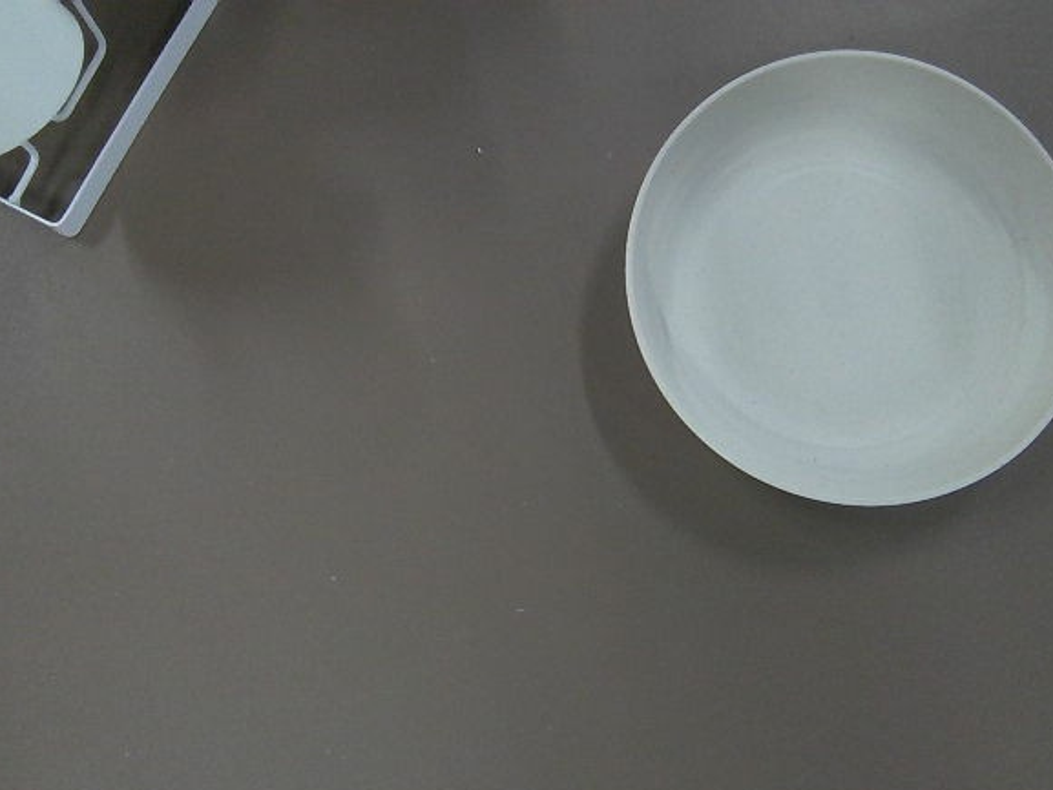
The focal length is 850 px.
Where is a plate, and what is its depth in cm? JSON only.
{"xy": [860, 278], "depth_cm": 38.5}
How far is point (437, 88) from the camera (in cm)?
39.2
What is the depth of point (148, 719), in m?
0.361
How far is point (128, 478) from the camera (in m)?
0.371
